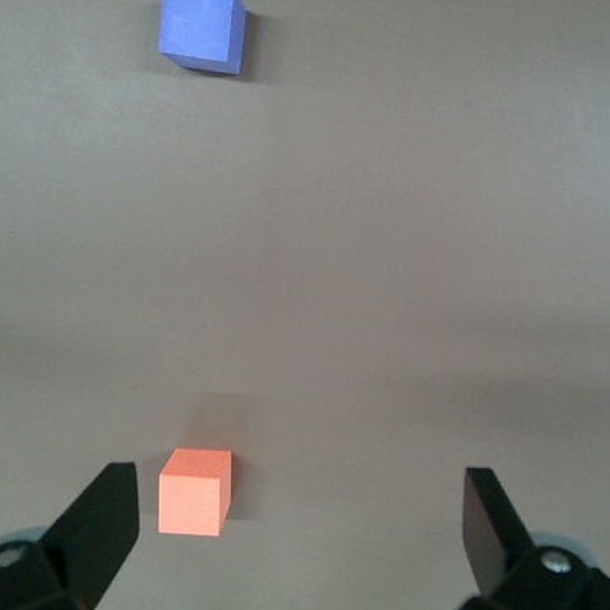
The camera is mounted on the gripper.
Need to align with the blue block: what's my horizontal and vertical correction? Needs 104 millimeters to the left and 241 millimeters up to point at the blue block.
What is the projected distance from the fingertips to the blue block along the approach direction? It's 337 millimeters.
